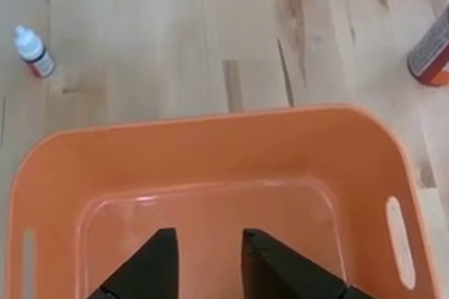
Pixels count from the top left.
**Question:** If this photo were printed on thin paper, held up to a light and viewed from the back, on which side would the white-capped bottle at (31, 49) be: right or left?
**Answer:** right

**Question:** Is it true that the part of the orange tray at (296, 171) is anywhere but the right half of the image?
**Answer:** no

